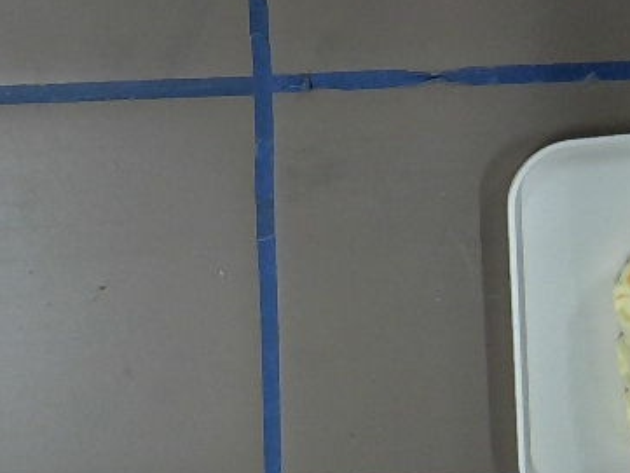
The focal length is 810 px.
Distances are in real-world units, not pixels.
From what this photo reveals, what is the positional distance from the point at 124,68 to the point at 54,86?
1.52 inches

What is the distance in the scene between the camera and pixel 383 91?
438 millimetres

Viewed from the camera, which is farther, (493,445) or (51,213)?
(493,445)

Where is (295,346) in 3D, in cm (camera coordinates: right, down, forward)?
(-1.1, 6.3, 46.5)

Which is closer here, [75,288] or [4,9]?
[4,9]

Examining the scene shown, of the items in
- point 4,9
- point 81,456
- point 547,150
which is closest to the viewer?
point 4,9

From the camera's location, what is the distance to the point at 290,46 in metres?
0.429

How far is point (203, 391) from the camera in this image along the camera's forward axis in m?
0.466

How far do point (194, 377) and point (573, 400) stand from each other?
219 mm

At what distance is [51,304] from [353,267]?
0.171 m

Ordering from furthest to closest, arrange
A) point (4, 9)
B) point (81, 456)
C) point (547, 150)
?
point (81, 456) → point (547, 150) → point (4, 9)

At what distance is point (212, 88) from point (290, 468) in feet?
0.741

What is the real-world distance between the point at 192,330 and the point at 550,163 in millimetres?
218

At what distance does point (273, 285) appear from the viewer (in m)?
0.456

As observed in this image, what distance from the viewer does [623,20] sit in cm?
44.0

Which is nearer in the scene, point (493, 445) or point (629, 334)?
point (629, 334)

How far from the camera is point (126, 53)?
0.423 meters

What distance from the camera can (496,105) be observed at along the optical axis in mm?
445

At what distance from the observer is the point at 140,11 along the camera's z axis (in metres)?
0.419

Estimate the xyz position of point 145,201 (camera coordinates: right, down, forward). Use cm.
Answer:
(-9.3, -1.9, 44.0)

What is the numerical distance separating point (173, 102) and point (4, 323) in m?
0.159

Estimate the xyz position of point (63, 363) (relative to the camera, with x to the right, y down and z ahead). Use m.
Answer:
(-0.144, 0.073, 0.457)

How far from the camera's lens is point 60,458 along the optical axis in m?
0.469
